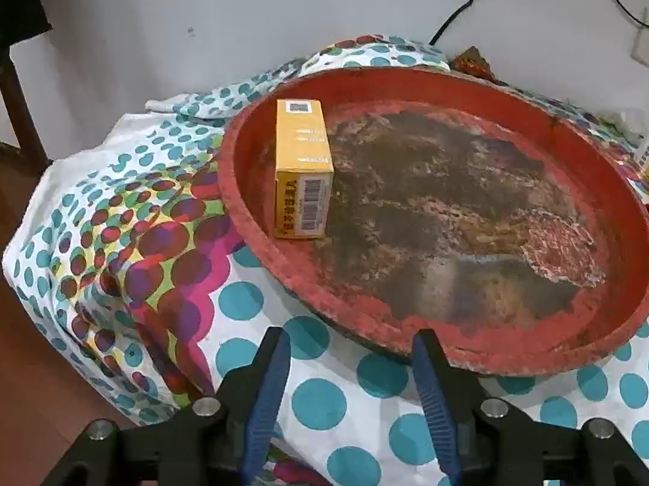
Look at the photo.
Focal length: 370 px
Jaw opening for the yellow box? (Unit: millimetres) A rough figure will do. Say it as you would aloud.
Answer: thirty millimetres
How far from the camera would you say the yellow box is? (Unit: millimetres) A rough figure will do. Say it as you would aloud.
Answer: one hundred eighty-seven millimetres
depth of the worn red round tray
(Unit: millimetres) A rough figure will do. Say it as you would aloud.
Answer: two hundred thirty millimetres
